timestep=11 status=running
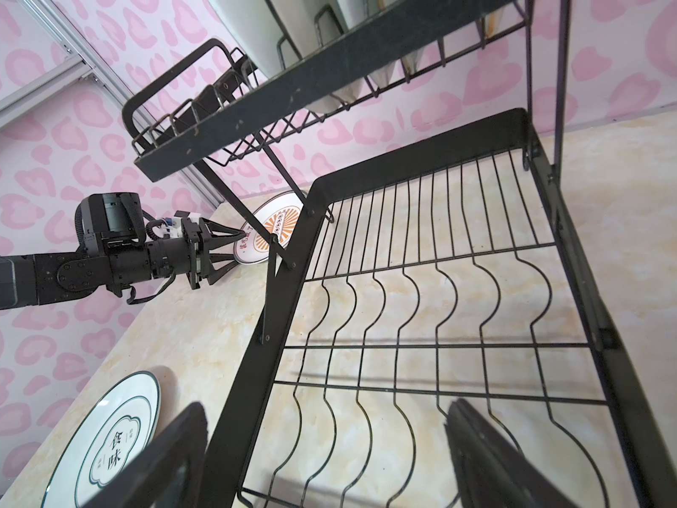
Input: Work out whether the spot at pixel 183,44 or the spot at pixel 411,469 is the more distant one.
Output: The spot at pixel 183,44 lies farther out.
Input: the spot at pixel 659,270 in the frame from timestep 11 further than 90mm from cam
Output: yep
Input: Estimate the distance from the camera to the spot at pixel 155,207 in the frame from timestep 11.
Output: Estimated at 720mm.
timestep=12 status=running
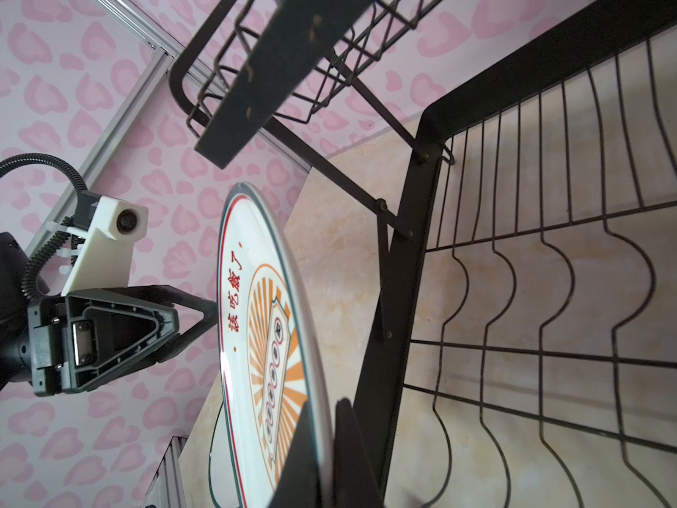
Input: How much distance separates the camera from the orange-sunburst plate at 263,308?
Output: Estimated at 153mm.
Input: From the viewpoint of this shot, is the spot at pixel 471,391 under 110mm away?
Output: nope
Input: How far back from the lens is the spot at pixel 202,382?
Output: I'd estimate 683mm.
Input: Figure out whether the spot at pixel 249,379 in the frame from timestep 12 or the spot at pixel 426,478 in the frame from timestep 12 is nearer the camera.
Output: I'd say the spot at pixel 249,379 in the frame from timestep 12.
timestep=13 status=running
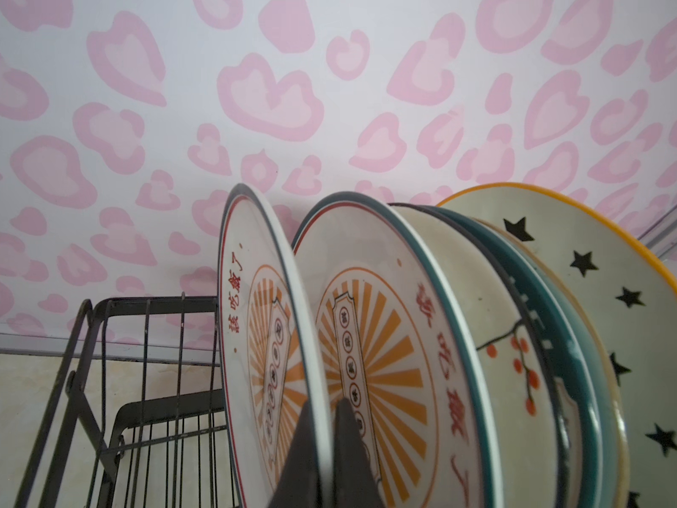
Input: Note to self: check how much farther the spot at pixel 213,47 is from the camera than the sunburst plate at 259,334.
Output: The spot at pixel 213,47 sits 82mm further back.
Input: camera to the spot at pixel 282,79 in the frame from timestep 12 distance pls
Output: 100mm from the camera.
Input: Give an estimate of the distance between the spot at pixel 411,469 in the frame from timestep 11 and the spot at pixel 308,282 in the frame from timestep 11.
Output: The distance is about 245mm.
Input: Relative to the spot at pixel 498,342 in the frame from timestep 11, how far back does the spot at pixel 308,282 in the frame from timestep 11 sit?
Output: Roughly 164mm farther from the camera.
